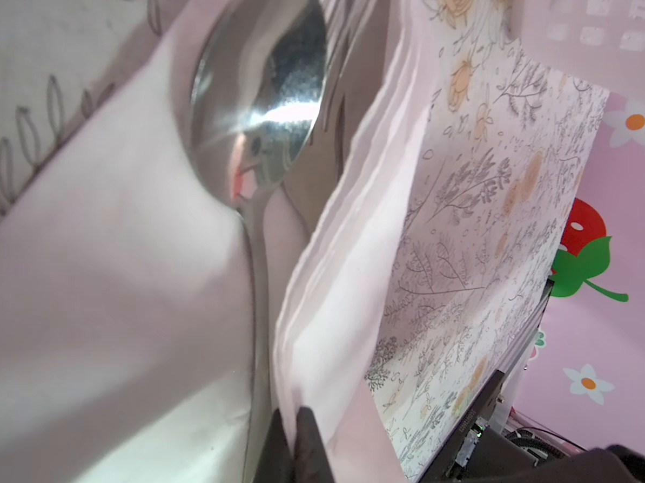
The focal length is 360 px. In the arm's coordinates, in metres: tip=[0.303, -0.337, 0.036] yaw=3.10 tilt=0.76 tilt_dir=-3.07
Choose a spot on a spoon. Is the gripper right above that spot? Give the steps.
Spoon: at (256, 93)
Going straight down, the gripper lands at: (236, 376)
Gap right in the image ≈ 0.002 m
Gap up in the image ≈ 0.076 m
Image right, in the arm's axes = (cos(yaw), sin(yaw)) = (cos(3.10), sin(3.10)) = (-0.999, 0.042)
Image up, in the arm's axes = (-sin(yaw), cos(yaw)) = (-0.042, -0.999)
Move = gap right × image right + gap up × image up = 0.002 × (-0.999, 0.042) + 0.076 × (-0.042, -0.999) = (-0.005, -0.076) m
Target = tip + move = (0.303, -0.337) + (-0.005, -0.076) = (0.298, -0.413) m
Length of the move = √((-0.005)² + (-0.076)²) = 0.076 m
Lined up (within 0.02 m)? 0.076 ≥ 0.02, so no
